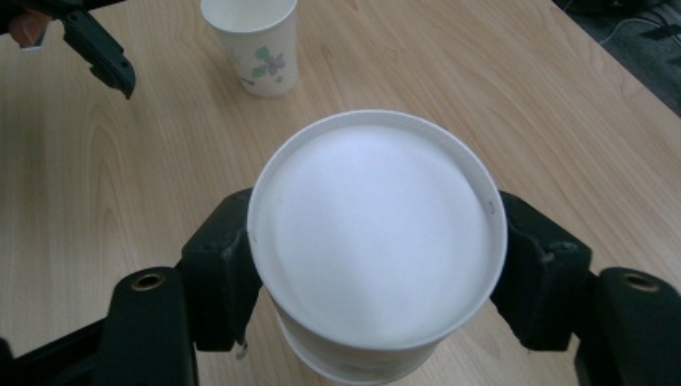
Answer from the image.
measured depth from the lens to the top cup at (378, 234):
8.0 cm
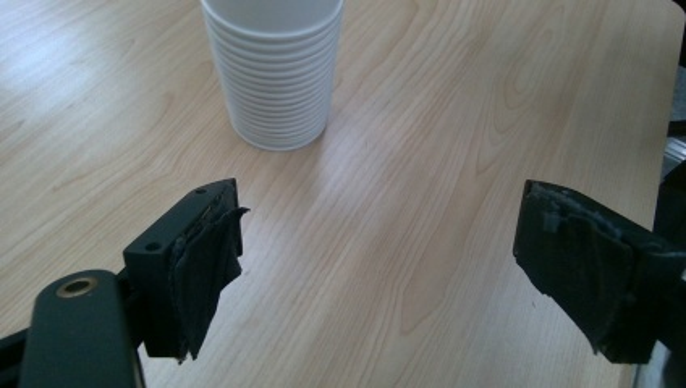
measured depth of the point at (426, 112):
27.5 cm
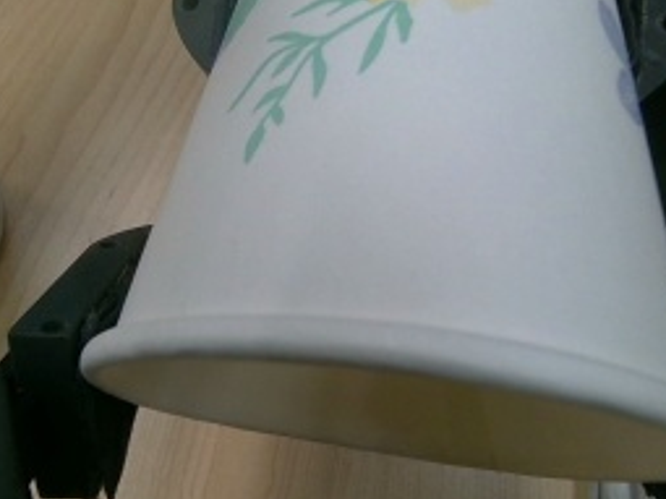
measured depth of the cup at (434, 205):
5.2 cm
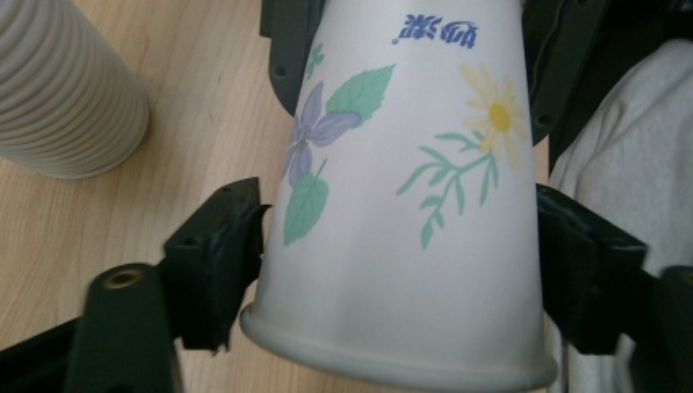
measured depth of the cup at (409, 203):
5.4 cm
